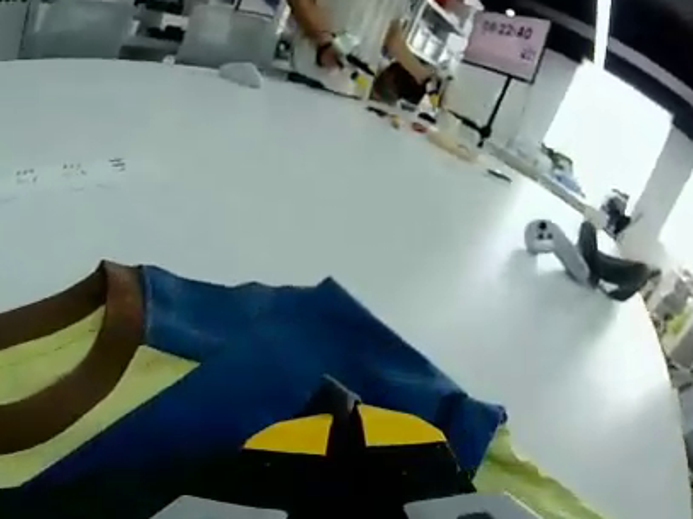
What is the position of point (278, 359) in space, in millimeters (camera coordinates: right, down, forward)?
(-31, 46, 159)

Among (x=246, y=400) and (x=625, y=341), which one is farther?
(x=625, y=341)

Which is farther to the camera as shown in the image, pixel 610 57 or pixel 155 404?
pixel 610 57

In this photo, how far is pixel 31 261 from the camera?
0.137m

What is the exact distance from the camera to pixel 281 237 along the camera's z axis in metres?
0.259

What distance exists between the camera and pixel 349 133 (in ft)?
2.130

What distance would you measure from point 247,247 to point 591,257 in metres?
0.539

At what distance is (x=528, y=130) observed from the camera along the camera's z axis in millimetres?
4588

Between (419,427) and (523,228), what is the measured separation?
0.597 meters

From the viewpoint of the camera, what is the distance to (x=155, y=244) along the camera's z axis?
7.71 inches

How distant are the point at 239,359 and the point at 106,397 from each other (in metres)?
0.061

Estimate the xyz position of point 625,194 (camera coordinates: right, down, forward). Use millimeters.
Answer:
(4018, -882, 3976)

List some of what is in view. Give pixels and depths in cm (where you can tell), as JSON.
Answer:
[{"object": "brown collar", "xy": [14, 412]}, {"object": "blue cloth", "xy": [269, 353], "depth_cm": 16.0}]

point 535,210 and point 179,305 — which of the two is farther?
point 535,210

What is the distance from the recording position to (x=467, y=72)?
12.749 ft

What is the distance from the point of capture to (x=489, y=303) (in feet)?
0.993

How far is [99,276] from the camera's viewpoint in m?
0.144

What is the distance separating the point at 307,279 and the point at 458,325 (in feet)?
0.383
